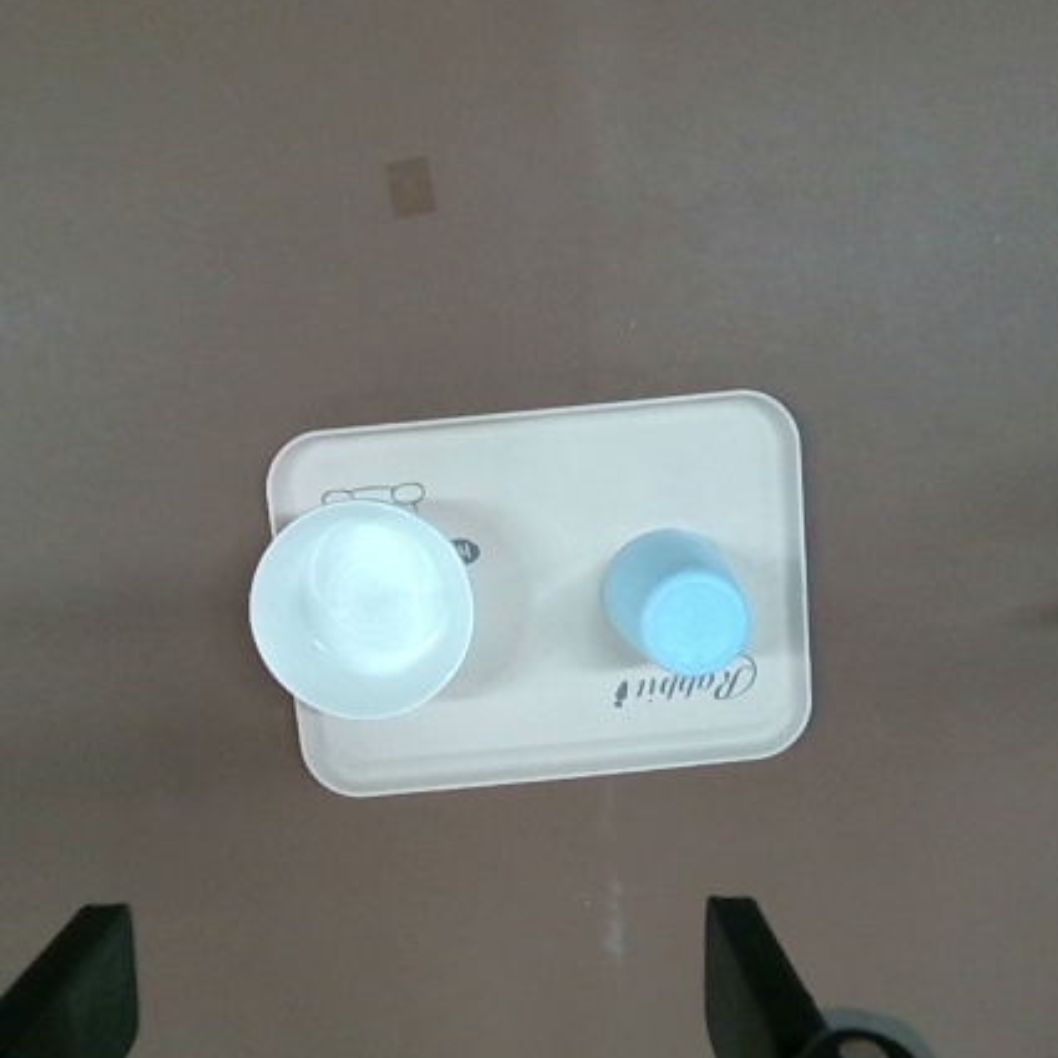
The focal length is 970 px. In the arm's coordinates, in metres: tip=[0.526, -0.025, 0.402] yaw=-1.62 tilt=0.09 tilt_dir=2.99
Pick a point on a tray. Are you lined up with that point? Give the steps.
Tray: pixel (536, 494)
Where the gripper would land: (474, 535)
Gap right in the picture ≈ 0.037 m
Gap up in the picture ≈ 0.024 m
Picture right, in the arm's axes = (cos(yaw), sin(yaw)) = (cos(-1.62), sin(-1.62)) = (-0.049, -0.999)
Picture up, in the arm's axes = (-sin(yaw), cos(yaw)) = (0.999, -0.049)
Move = gap right · picture right + gap up · picture up = 0.037 · (-0.049, -0.999) + 0.024 · (0.999, -0.049) = (0.022, -0.038) m
Target = tip + move = (0.526, -0.025) + (0.022, -0.038) = (0.548, -0.063) m
Length of the move = √(0.022² + (-0.038)²) = 0.044 m
Lined up (within 0.02 m)? 0.044 ≥ 0.02, so no
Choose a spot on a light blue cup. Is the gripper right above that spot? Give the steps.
Light blue cup: pixel (673, 603)
Where the gripper would land: (474, 535)
Gap right in the picture ≈ 0.098 m
Gap up in the picture ≈ -0.017 m
Picture right, in the arm's axes = (cos(yaw), sin(yaw)) = (cos(-1.62), sin(-1.62)) = (-0.049, -0.999)
Picture up, in the arm's axes = (-sin(yaw), cos(yaw)) = (0.999, -0.049)
Move = gap right · picture right + gap up · picture up = 0.098 · (-0.049, -0.999) + (-0.017) · (0.999, -0.049) = (-0.022, -0.097) m
Target = tip + move = (0.526, -0.025) + (-0.022, -0.097) = (0.504, -0.122) m
Length of the move = √((-0.022)² + (-0.097)²) = 0.099 m
Lined up (within 0.02 m)? 0.099 ≥ 0.02, so no
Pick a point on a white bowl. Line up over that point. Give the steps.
White bowl: pixel (359, 586)
Where the gripper would land: (474, 535)
Gap right in the picture ≈ -0.065 m
Gap up in the picture ≈ -0.024 m
Picture right, in the arm's axes = (cos(yaw), sin(yaw)) = (cos(-1.62), sin(-1.62)) = (-0.049, -0.999)
Picture up, in the arm's axes = (-sin(yaw), cos(yaw)) = (0.999, -0.049)
Move = gap right · picture right + gap up · picture up = -0.065 · (-0.049, -0.999) + (-0.024) · (0.999, -0.049) = (-0.021, 0.066) m
Target = tip + move = (0.526, -0.025) + (-0.021, 0.066) = (0.505, 0.041) m
Length of the move = √((-0.021)² + 0.066²) = 0.069 m
Already lined up (within 0.02 m)? 0.069 ≥ 0.02, so no
